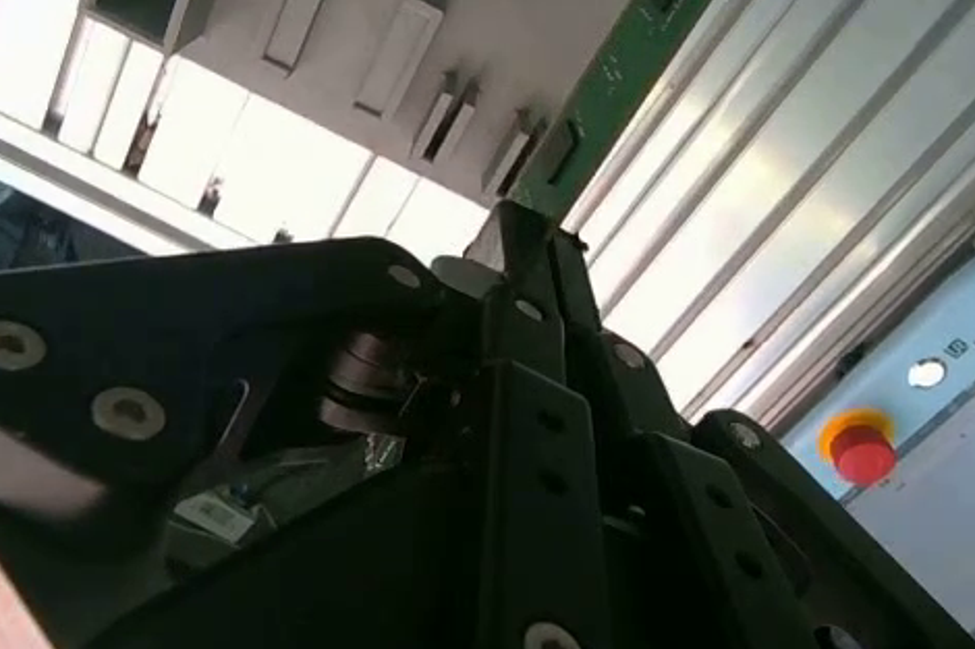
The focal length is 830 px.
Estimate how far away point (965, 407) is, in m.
0.408
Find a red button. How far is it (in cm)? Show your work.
Position in the image: (864, 455)
Edge pixels: (845, 429), (878, 479)
Span in the image = sqrt((878 - 845)^2 + (479 - 429)^2) = 60 px
Real span: about 2.9 cm
Depth = focal length * real span / span in the image = 830 * 2.9 / 60 = 40.1 cm
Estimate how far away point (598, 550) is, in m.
0.079
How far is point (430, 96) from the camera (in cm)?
36.2
